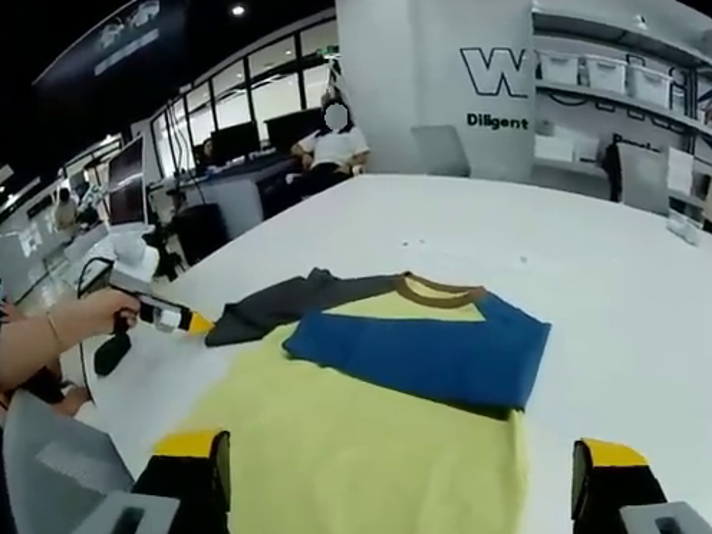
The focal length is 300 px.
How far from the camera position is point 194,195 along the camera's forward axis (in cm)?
251.3

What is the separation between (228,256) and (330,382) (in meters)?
0.499

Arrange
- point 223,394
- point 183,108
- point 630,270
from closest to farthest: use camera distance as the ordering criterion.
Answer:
1. point 223,394
2. point 630,270
3. point 183,108

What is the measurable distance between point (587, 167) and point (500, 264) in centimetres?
172.1

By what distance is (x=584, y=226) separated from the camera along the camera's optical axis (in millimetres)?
584

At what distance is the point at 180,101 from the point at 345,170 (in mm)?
4606

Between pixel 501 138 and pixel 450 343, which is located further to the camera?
pixel 501 138

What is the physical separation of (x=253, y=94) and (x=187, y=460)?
468.3 centimetres

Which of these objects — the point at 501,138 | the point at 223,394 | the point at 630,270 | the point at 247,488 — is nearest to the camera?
the point at 247,488

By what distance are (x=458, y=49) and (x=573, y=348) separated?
270.4cm

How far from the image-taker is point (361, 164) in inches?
88.22

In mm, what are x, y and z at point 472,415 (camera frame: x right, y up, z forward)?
(108, -139, 243)

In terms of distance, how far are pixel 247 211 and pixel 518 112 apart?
2.340m

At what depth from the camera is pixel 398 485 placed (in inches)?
7.80

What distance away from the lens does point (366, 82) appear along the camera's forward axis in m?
2.315

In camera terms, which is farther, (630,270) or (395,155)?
(395,155)

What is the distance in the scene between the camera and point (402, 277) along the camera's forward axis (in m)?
0.463

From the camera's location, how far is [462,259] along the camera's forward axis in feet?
1.664

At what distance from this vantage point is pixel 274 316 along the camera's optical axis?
1.404 ft

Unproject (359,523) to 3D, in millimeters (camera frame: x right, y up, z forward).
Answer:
(-4, -197, 173)

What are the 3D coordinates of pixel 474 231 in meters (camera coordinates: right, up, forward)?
(0.247, 0.078, 0.603)

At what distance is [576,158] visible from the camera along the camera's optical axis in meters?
1.588

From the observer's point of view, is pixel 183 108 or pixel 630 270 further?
pixel 183 108
